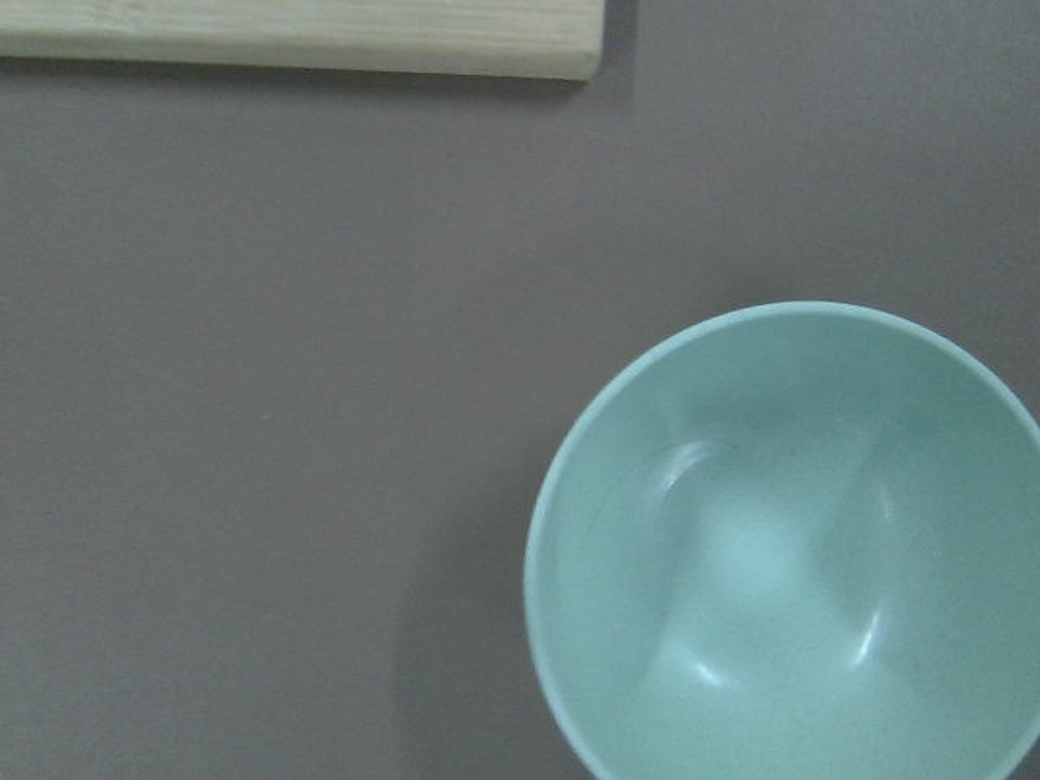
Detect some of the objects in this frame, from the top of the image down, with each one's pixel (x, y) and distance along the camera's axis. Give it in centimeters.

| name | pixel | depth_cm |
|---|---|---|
| wooden cutting board | [561, 39] | 22.3 |
| light green bowl | [797, 540] | 23.0 |

